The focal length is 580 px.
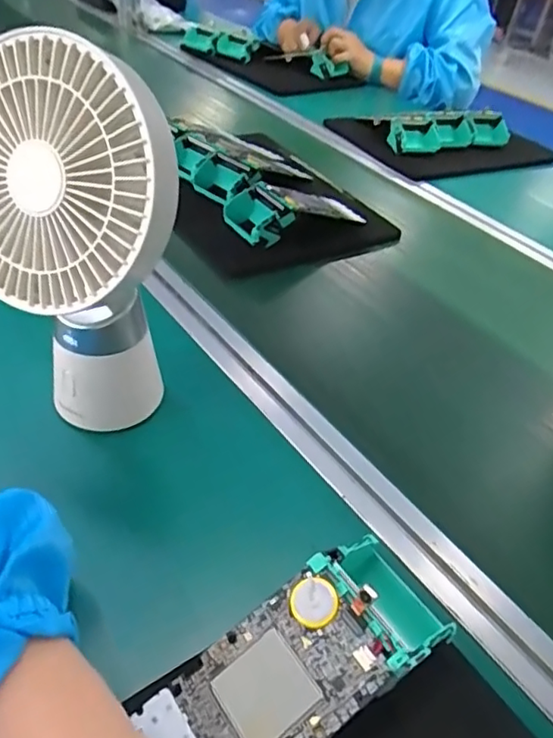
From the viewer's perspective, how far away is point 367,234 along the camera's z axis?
70.3 centimetres

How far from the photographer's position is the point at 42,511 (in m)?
0.31

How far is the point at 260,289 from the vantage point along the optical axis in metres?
0.63

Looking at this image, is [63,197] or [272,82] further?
[272,82]

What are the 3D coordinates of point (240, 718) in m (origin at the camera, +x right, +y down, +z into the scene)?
(-0.017, 0.165, 0.273)

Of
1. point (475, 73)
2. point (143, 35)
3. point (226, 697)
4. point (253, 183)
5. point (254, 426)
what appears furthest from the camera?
point (143, 35)

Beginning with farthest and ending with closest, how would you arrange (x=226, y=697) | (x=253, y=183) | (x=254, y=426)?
(x=253, y=183)
(x=254, y=426)
(x=226, y=697)

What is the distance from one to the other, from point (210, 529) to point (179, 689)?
0.896 ft

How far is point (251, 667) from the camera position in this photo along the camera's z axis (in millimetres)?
285

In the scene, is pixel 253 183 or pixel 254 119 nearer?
pixel 253 183

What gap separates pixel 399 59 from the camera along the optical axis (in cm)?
116.8

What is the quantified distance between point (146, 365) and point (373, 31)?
1.03 meters

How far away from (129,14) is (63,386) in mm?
1175

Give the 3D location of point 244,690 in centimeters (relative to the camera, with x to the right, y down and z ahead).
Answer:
(-1.6, 15.6, 28.0)

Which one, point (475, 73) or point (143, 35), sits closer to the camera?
point (475, 73)

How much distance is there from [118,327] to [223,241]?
27.2cm

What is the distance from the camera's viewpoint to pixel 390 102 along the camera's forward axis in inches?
46.36

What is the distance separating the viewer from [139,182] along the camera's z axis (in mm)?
287

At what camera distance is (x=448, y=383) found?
2.542ft

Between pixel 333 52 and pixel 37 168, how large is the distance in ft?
3.34

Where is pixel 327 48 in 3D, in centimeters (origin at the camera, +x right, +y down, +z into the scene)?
(10.1, -63.3, 114.3)

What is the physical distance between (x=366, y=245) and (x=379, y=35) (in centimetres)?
68.8

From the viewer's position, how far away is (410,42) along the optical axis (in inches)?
45.06
